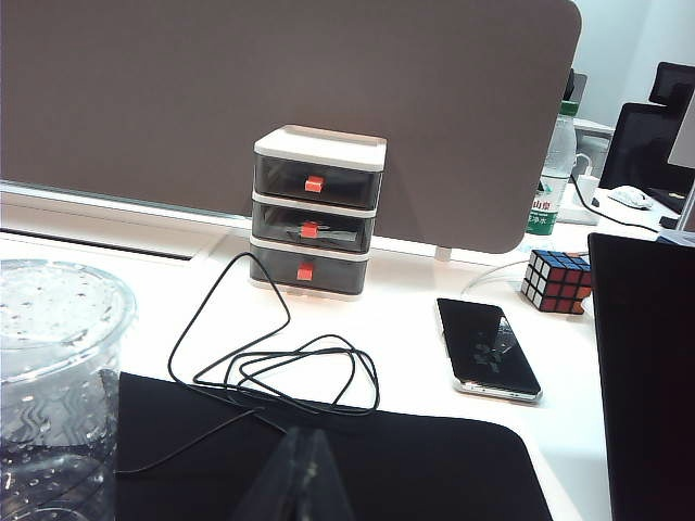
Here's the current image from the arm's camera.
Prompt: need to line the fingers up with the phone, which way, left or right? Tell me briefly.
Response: For the phone, it's right.

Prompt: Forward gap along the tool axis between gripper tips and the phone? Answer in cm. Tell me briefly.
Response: Roughly 29.3 cm ahead of the tips.

